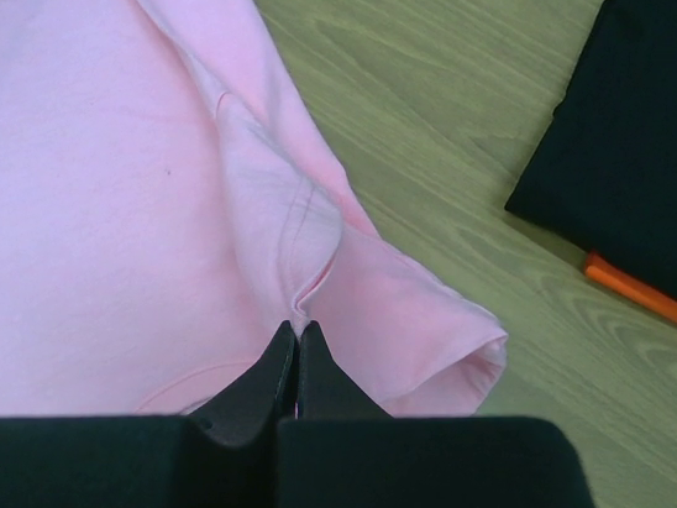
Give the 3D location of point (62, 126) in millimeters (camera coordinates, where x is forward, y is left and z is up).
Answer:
(304, 176, 81)

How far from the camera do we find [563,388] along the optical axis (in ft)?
0.926

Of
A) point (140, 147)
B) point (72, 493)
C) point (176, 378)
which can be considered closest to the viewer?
point (72, 493)

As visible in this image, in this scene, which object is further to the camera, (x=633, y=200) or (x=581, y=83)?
(x=581, y=83)

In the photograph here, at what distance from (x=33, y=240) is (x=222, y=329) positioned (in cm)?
12.7

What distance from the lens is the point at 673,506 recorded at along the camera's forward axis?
0.885 feet

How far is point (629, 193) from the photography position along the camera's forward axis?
28.1 centimetres

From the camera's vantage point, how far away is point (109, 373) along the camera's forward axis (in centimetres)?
26.6

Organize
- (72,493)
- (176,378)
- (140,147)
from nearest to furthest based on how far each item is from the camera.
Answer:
(72,493) → (176,378) → (140,147)

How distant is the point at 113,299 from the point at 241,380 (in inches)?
8.27

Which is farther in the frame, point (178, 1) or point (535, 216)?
point (178, 1)

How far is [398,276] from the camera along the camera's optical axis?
0.254 meters

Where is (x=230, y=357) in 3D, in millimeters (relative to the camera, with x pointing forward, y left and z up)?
(272, 61, -59)

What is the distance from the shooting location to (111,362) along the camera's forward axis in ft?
0.876

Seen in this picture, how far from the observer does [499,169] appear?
0.316 m

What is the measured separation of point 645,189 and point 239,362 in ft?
0.820

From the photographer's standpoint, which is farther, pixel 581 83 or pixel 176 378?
pixel 581 83

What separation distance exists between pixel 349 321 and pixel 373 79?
168 millimetres

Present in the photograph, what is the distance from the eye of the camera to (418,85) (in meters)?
0.329

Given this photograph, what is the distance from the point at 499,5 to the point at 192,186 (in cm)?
24.8

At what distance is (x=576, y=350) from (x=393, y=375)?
0.120m

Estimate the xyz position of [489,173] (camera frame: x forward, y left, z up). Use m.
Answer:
(0.315, -0.096, 0.051)

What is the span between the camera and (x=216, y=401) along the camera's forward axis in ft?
0.288
